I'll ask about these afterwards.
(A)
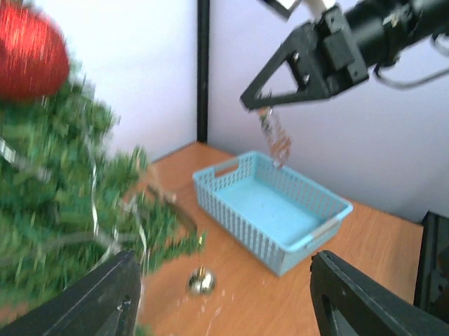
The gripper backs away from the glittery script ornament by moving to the right.
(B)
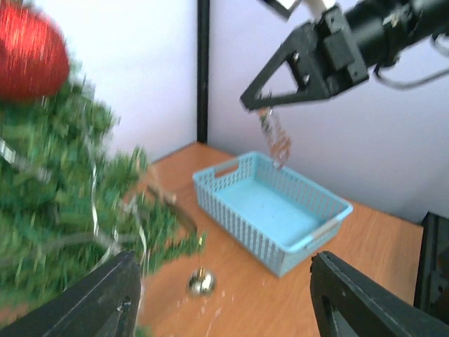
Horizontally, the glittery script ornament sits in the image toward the left.
